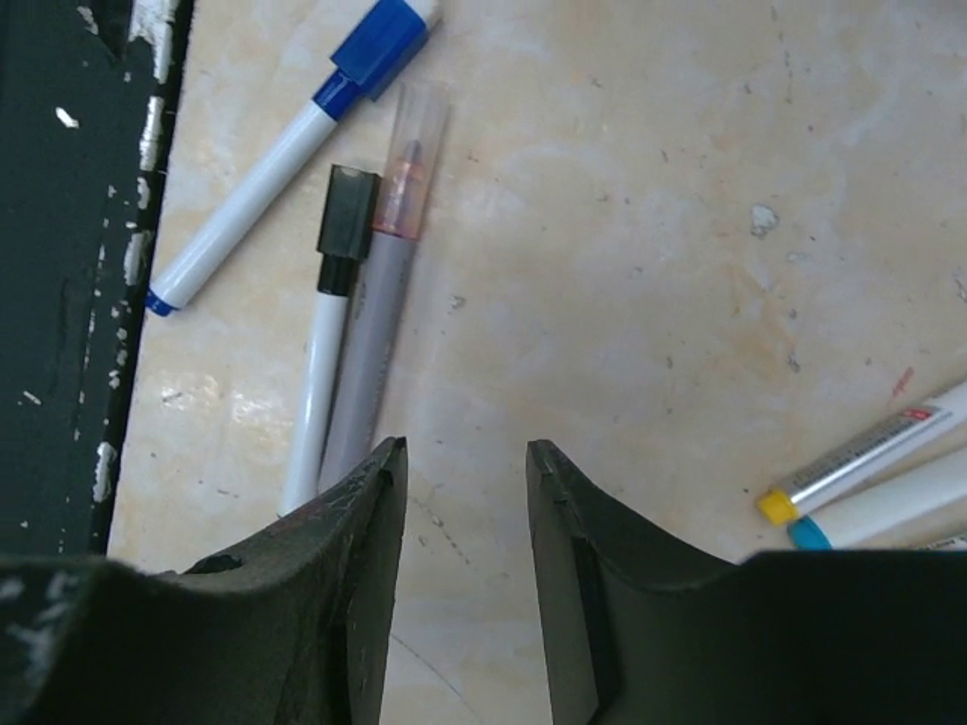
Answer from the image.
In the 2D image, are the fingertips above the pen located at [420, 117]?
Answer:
no
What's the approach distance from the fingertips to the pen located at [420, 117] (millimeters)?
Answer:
70 millimeters
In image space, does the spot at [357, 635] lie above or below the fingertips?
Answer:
below
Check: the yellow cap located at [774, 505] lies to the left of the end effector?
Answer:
no
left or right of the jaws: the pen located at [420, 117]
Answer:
left
